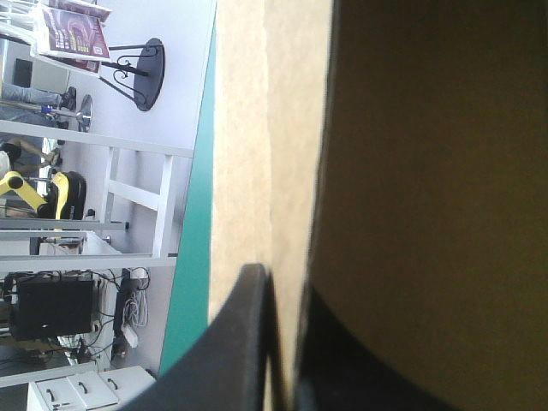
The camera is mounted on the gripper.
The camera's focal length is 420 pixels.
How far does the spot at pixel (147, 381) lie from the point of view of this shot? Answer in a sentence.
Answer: It's roughly 215.8 cm from the lens.
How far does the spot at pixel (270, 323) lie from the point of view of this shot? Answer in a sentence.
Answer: It's roughly 9.3 cm from the lens.
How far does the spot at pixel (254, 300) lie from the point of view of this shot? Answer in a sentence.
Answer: It's roughly 9.4 cm from the lens.
